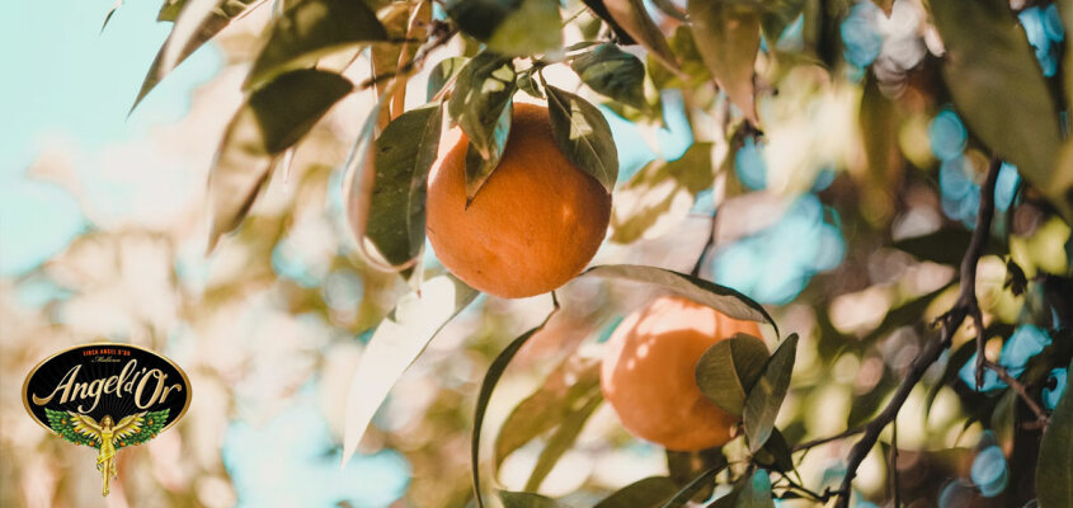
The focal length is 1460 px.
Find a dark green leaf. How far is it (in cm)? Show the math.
Position in the image: (688, 290)
Edge pixels: (584, 272), (770, 315)
Size in the image = sqrt((770 - 584)^2 + (315 - 272)^2) = 191 px
True size: about 8.0 cm
Distance = focal length * true size / size in the image = 1460 * 8.0 / 191 = 61.2 cm
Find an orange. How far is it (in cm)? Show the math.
Position in the image: (516, 212)
Edge pixels: (427, 205), (610, 217)
Size in the image = sqrt((610 - 427)^2 + (217 - 205)^2) = 183 px
True size: about 7.1 cm
Distance = focal length * true size / size in the image = 1460 * 7.1 / 183 = 56.6 cm
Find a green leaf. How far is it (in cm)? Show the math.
Position in the image: (399, 349)
Edge pixels: (343, 464), (451, 276)
Size in the image = sqrt((451 - 343)^2 + (464 - 276)^2) = 217 px
True size: about 9.0 cm
Distance = focal length * true size / size in the image = 1460 * 9.0 / 217 = 60.6 cm
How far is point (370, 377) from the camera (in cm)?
59.6
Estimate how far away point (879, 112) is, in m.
0.778
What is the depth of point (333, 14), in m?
0.485
